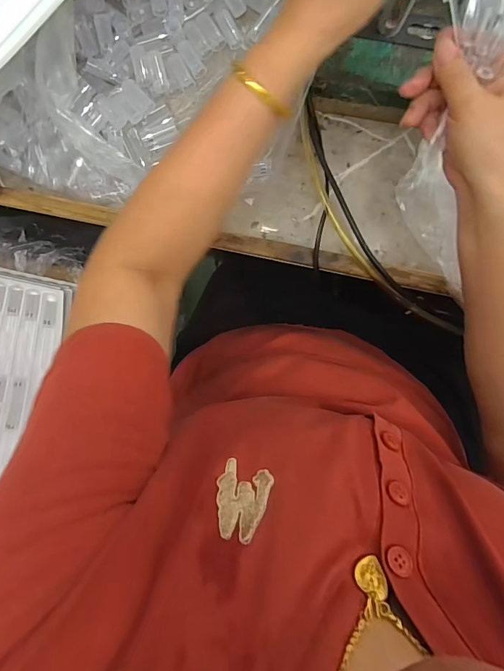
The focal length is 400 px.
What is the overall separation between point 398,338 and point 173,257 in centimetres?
40.4

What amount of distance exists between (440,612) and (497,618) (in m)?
0.023

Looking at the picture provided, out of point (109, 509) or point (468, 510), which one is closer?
point (109, 509)

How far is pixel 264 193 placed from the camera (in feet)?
1.396

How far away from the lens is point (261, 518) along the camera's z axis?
231 millimetres

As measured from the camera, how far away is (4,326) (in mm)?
594

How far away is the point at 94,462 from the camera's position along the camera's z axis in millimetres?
204

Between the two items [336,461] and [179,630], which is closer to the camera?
[179,630]

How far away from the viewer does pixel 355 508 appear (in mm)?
256

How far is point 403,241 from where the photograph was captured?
43.3 cm

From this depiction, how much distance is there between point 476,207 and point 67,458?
31.4 cm

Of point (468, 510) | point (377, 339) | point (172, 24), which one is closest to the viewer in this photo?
point (468, 510)

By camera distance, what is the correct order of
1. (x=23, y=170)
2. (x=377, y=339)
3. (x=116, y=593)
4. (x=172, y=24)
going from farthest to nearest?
1. (x=377, y=339)
2. (x=23, y=170)
3. (x=172, y=24)
4. (x=116, y=593)

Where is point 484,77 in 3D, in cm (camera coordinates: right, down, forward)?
(16.4, -18.8, 27.3)

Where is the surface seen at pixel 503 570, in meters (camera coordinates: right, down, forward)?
(0.118, 0.105, 0.243)

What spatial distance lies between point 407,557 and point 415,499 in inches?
1.19

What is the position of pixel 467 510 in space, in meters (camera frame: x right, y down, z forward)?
(0.112, 0.086, 0.261)

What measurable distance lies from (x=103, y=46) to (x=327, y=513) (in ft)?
1.591

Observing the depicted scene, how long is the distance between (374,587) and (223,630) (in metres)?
0.089

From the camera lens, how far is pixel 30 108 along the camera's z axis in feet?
1.262

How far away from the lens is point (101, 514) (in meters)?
0.193

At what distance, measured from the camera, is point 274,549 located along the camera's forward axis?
219mm

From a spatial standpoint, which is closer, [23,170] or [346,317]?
[23,170]
